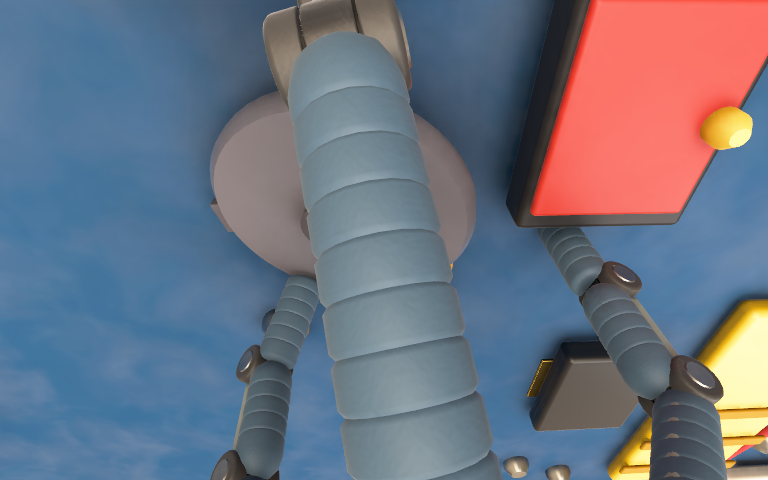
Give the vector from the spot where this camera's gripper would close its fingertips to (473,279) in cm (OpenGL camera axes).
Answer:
(3.7, -3.9, -3.6)

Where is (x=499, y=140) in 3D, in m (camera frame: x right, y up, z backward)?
(0.044, 0.038, -0.164)

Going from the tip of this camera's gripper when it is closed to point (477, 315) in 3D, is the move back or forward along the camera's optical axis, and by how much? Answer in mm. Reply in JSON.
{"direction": "forward", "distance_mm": 54}

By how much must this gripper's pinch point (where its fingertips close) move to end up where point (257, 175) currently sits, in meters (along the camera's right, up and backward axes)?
(-0.050, 0.003, 0.028)

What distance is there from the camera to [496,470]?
4.3cm

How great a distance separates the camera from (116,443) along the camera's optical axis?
291 millimetres

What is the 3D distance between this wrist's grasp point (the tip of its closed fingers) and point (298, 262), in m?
0.052

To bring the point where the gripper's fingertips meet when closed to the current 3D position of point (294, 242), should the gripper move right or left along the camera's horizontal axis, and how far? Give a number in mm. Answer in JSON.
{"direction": "left", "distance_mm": 43}

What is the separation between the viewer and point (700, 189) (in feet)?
0.605

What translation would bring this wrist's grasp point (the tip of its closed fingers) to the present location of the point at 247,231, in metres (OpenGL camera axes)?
(-0.061, -0.016, 0.004)

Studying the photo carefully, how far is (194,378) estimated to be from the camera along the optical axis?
0.249m

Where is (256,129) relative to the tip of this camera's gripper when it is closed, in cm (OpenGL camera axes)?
(-4.6, 1.4, 4.3)

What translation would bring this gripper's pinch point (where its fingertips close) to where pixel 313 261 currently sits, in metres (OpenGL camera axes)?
(-0.036, -0.028, -0.005)

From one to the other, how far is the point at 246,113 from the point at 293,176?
24mm

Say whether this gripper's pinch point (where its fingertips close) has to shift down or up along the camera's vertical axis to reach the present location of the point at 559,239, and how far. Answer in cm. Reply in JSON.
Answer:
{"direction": "down", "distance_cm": 1.9}

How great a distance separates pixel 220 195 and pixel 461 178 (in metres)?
0.086

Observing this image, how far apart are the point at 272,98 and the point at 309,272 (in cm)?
8.1

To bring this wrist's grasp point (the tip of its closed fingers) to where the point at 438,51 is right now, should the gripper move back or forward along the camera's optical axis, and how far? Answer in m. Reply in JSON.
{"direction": "back", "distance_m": 0.033}

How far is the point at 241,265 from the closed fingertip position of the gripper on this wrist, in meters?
0.081

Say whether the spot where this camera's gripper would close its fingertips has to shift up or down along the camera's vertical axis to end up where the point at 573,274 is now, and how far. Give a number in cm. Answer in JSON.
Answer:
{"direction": "down", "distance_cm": 3.2}
